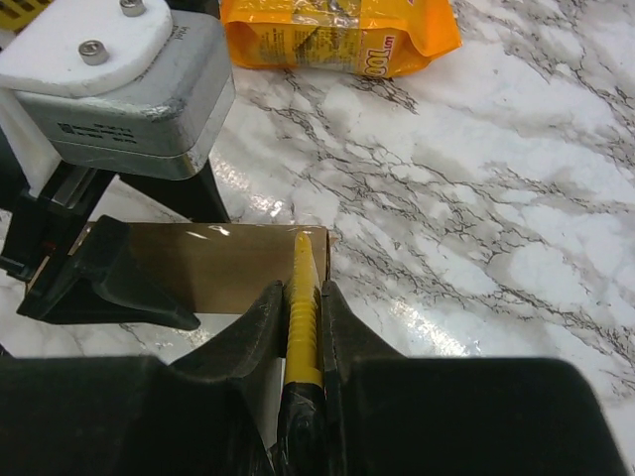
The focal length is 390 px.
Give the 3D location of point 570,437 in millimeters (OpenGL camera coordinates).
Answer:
(20, -15, -30)

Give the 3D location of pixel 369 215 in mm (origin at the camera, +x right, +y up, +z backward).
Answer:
(41, 20, -325)

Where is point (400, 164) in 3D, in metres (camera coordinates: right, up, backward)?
(0.068, 0.065, -0.332)

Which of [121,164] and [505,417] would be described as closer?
[505,417]

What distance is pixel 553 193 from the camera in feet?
1.058

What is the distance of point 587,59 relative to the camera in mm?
342

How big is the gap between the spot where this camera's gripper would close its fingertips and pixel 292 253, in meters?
0.062

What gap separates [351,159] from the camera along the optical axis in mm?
334

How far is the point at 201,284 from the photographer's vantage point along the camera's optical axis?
220 millimetres

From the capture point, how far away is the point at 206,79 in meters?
0.099

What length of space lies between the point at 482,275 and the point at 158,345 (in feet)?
0.881

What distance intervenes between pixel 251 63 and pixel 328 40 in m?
0.078

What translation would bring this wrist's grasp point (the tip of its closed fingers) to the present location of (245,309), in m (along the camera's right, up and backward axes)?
(-0.036, -0.019, -0.069)

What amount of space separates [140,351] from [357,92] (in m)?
0.286

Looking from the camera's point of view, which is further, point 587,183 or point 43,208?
point 587,183

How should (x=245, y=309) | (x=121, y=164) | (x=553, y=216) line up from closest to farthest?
(x=121, y=164), (x=245, y=309), (x=553, y=216)

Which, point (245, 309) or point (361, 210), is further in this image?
point (361, 210)

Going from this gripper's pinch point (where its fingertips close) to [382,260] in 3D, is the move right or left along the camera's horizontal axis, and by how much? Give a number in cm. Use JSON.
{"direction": "right", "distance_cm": 5.7}

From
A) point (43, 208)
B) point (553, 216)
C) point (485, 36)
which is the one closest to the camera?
point (43, 208)

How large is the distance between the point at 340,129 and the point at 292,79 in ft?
0.213

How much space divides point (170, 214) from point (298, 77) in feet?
0.543

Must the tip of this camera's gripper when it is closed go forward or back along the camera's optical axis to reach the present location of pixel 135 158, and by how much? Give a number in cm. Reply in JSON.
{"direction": "back", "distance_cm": 4.7}

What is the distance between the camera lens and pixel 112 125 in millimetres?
92

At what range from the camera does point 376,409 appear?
3.2cm

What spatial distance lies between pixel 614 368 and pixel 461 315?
0.401 ft

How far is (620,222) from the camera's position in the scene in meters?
0.316

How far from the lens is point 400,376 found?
0.033 metres
